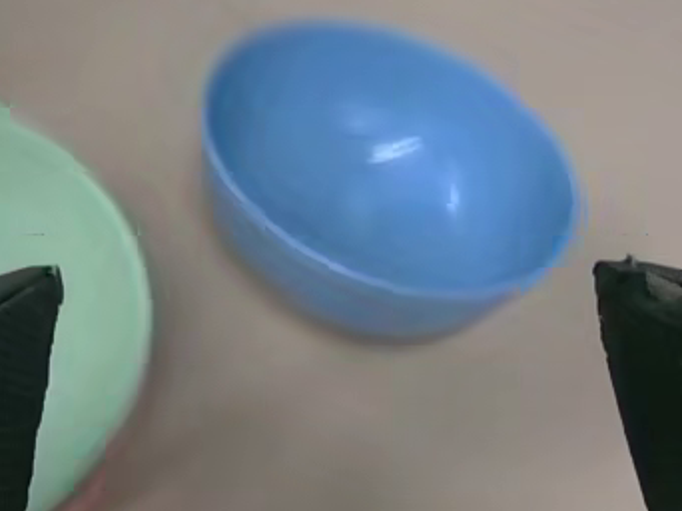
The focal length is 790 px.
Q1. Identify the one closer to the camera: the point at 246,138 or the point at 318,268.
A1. point at 318,268

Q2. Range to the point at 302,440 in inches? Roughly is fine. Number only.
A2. 9

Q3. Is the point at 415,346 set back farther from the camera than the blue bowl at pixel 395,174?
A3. no

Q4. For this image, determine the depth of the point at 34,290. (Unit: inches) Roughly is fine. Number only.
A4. 4

